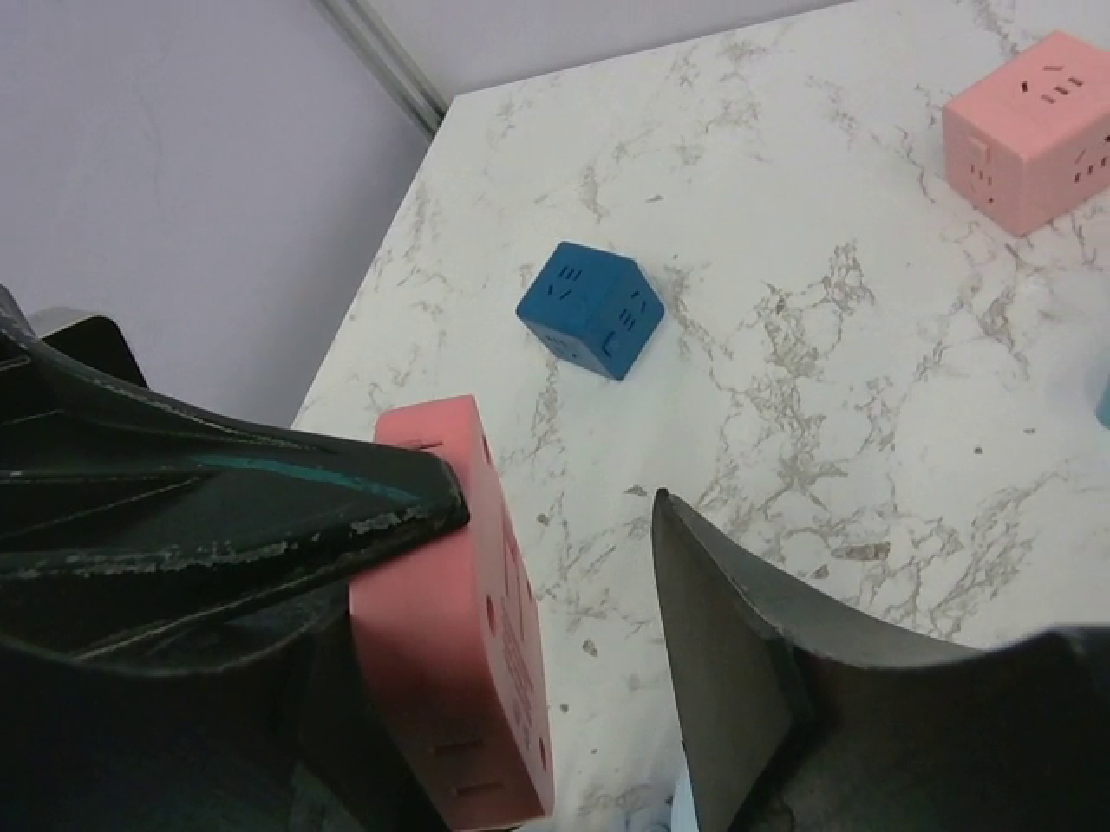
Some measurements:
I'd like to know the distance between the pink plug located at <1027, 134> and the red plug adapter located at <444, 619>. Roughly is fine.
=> 14 inches.
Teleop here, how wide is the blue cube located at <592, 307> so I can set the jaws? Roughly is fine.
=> 3 inches.
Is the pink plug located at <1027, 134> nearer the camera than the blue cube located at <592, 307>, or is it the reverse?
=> The pink plug.
